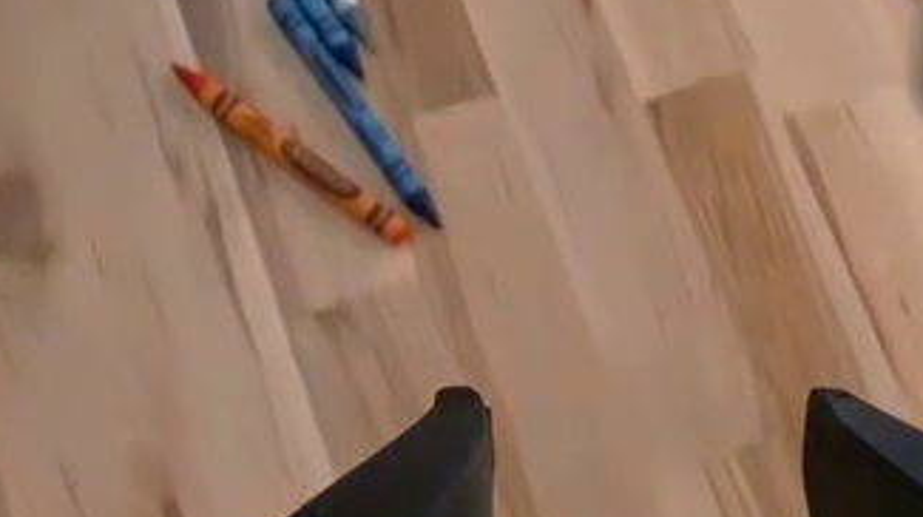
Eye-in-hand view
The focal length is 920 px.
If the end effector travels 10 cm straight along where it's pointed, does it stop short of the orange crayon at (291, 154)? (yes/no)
Yes
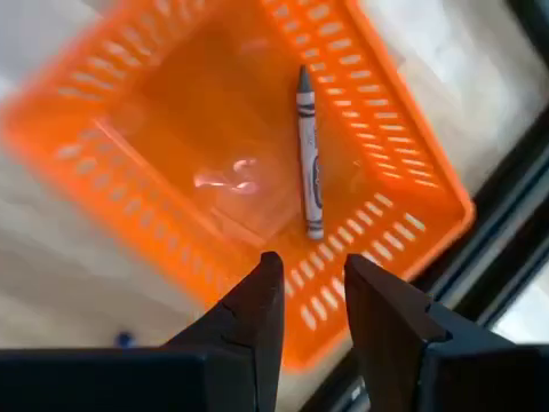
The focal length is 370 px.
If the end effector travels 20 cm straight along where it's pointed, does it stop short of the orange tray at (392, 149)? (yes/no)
No
